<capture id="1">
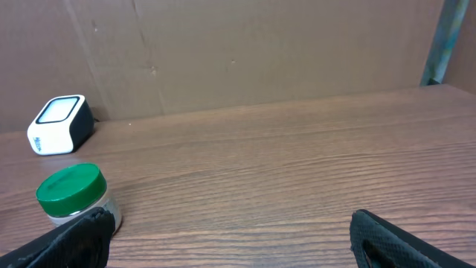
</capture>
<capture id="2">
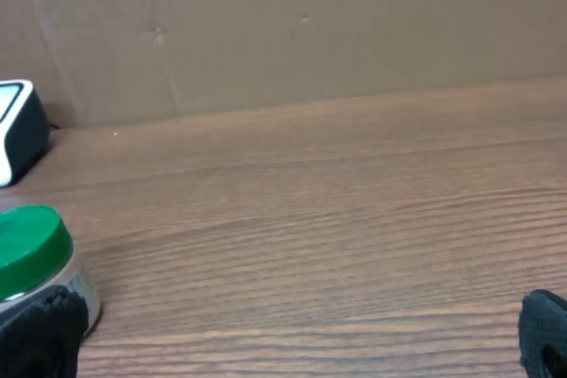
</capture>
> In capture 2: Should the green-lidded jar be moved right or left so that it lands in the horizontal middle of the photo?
right
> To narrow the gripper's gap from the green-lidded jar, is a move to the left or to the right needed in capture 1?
left
